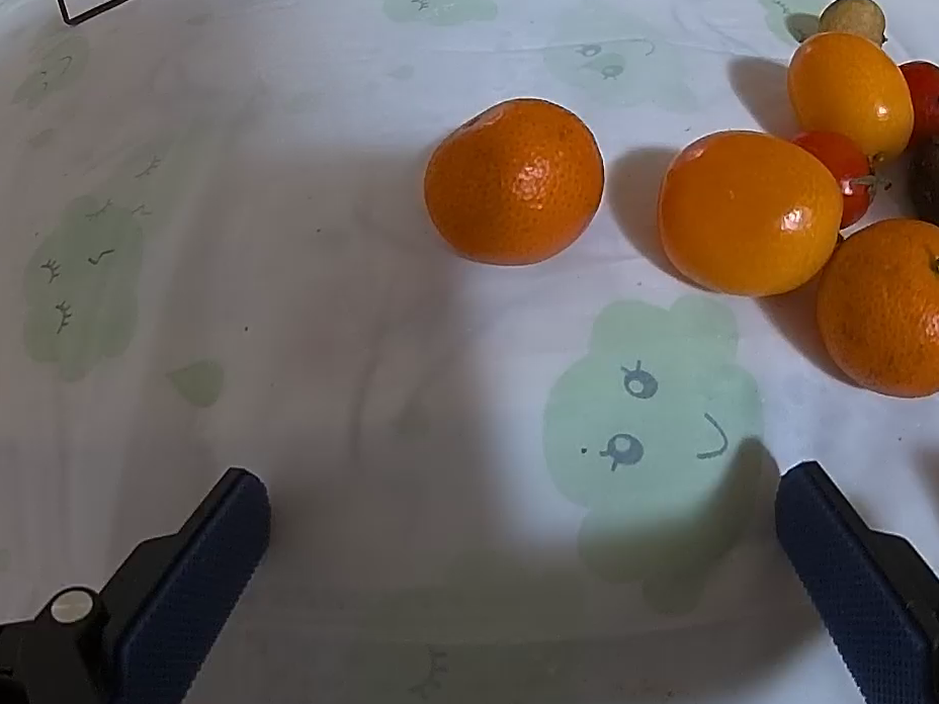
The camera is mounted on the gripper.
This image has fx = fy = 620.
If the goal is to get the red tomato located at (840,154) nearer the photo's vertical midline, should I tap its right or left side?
right

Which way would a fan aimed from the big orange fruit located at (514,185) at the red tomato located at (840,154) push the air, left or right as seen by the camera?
right

